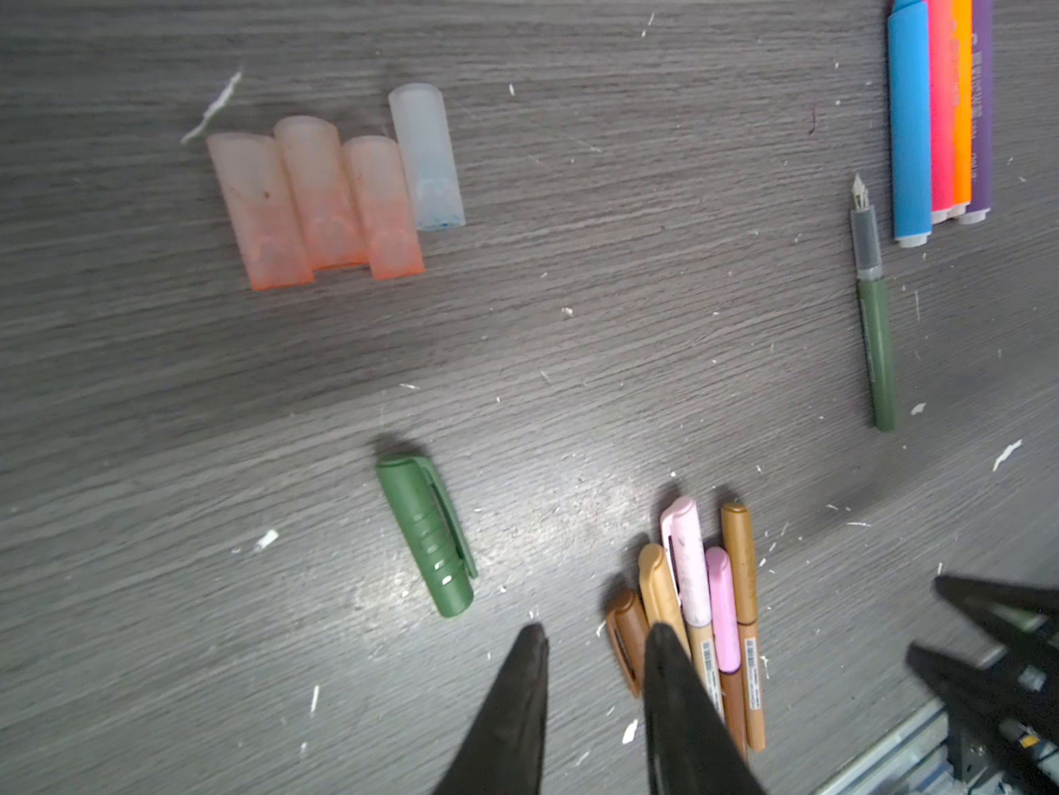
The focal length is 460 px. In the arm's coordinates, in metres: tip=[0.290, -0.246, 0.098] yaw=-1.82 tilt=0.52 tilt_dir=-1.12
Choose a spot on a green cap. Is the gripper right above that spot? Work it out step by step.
Green cap: pixel (426, 534)
Spot straight below the gripper: (493, 504)
Gap right in the picture: about -0.025 m
Gap up in the picture: about -0.001 m
Picture right, in the arm's axes = (cos(yaw), sin(yaw)) = (cos(-1.82), sin(-1.82)) = (-0.247, -0.969)
Picture up, in the arm's axes = (-sin(yaw), cos(yaw)) = (0.969, -0.247)
Move = gap right * picture right + gap up * picture up = -0.025 * (-0.247, -0.969) + (-0.001) * (0.969, -0.247) = (0.005, 0.024) m
Target = tip + move = (0.290, -0.246) + (0.005, 0.024) = (0.295, -0.222) m
Length of the move = sqrt(0.005^2 + 0.024^2) = 0.025 m
Lined up (within 0.02 m)? 0.025 >= 0.02, so no
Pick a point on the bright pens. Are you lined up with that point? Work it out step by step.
Bright pens: pixel (936, 113)
Spot straight below the gripper: (493, 504)
Gap right in the picture: about 0.212 m
Gap up in the picture: about 0.156 m
Picture right, in the arm's axes = (cos(yaw), sin(yaw)) = (cos(-1.82), sin(-1.82)) = (-0.247, -0.969)
Picture up, in the arm's axes = (-sin(yaw), cos(yaw)) = (0.969, -0.247)
Move = gap right * picture right + gap up * picture up = 0.212 * (-0.247, -0.969) + 0.156 * (0.969, -0.247) = (0.099, -0.244) m
Target = tip + move = (0.290, -0.246) + (0.099, -0.244) = (0.389, -0.490) m
Length of the move = sqrt(0.099^2 + (-0.244)^2) = 0.263 m
Lined up (within 0.02 m)? 0.263 >= 0.02, so no
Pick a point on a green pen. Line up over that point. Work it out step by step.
Green pen: pixel (876, 341)
Spot straight below the gripper: (493, 504)
Gap right in the picture: about 0.196 m
Gap up in the picture: about 0.055 m
Picture right, in the arm's axes = (cos(yaw), sin(yaw)) = (cos(-1.82), sin(-1.82)) = (-0.247, -0.969)
Picture up, in the arm's axes = (-sin(yaw), cos(yaw)) = (0.969, -0.247)
Move = gap right * picture right + gap up * picture up = 0.196 * (-0.247, -0.969) + 0.055 * (0.969, -0.247) = (0.005, -0.204) m
Target = tip + move = (0.290, -0.246) + (0.005, -0.204) = (0.295, -0.450) m
Length of the move = sqrt(0.005^2 + (-0.204)^2) = 0.204 m
Lined up before moving (within 0.02 m)? 0.204 >= 0.02, so no
